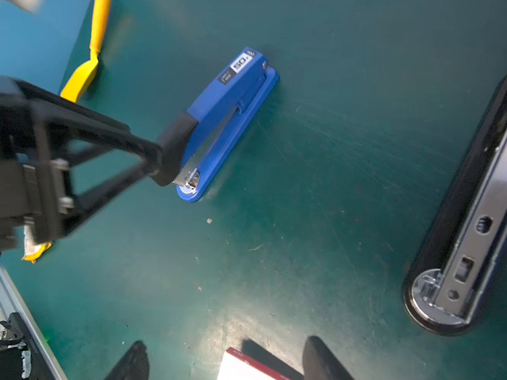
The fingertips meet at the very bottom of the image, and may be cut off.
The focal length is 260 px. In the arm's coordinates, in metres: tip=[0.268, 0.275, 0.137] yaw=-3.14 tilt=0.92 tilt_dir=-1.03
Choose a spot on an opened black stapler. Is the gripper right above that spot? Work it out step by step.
Opened black stapler: pixel (488, 201)
Going straight down, the gripper lands at: (309, 317)
Offset right in the picture ≈ 0.104 m
Offset up in the picture ≈ 0.061 m
Picture right, in the arm's axes = (cos(yaw), sin(yaw)) = (cos(-3.14), sin(-3.14)) = (-1.000, -0.002)
Picture up, in the arm's axes = (-sin(yaw), cos(yaw)) = (0.002, -1.000)
Move = offset right × picture right + offset up × picture up = 0.104 × (-1.000, -0.002) + 0.061 × (0.002, -1.000) = (-0.104, -0.061) m
Target = tip + move = (0.268, 0.275) + (-0.104, -0.061) = (0.164, 0.214) m
Distance to move = √((-0.104)² + (-0.061)²) = 0.121 m
Lined up (within 0.02 m)? 0.121 ≥ 0.02, so no
